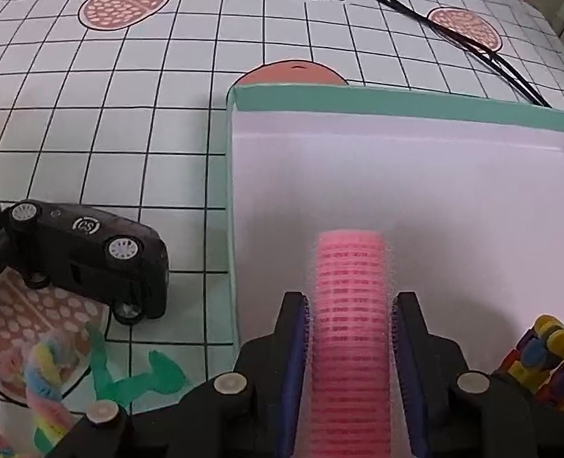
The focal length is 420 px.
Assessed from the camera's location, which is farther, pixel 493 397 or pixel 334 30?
pixel 334 30

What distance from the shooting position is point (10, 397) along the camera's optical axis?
0.13 m

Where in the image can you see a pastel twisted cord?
[35, 398]

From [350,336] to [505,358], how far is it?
77 mm

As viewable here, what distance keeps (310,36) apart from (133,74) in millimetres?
111

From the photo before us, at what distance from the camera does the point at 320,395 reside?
108 millimetres

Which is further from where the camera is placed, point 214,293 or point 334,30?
point 334,30

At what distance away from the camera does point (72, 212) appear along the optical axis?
0.14 meters

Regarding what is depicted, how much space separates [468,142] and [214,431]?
0.20 meters

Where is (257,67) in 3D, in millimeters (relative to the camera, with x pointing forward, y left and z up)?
(221, 15, 89)

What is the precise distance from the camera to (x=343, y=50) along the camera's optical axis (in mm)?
238

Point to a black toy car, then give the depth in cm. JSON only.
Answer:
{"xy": [89, 258], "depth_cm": 12.9}

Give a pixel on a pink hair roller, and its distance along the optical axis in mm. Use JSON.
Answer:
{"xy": [352, 384], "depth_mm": 106}

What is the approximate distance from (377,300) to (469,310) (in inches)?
3.01

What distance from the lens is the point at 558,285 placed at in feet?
0.57

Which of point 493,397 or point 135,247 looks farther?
point 135,247

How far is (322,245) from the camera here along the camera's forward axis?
119mm

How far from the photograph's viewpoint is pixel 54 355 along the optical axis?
10.7 cm

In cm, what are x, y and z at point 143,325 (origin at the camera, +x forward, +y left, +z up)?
(15.0, 5.3, -3.6)

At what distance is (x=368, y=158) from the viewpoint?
7.62 inches

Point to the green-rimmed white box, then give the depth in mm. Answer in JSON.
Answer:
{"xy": [415, 112], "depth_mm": 192}
